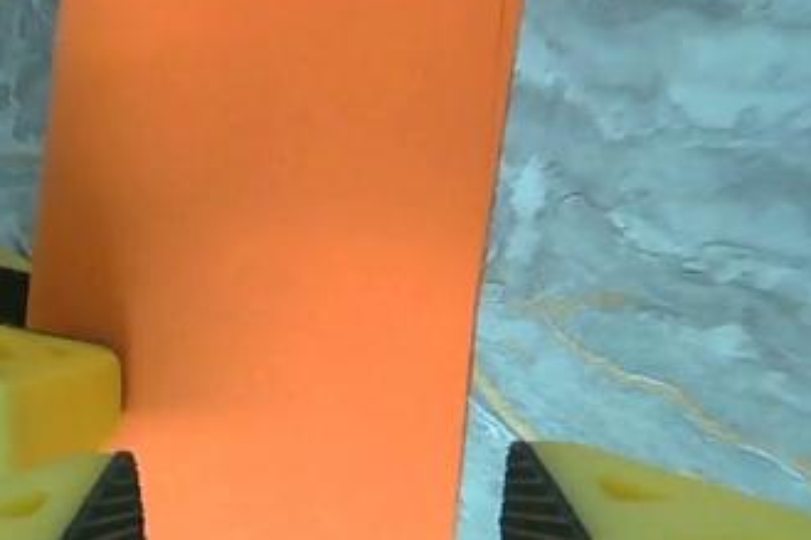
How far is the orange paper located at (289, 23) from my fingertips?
About 9.2 centimetres straight-line.

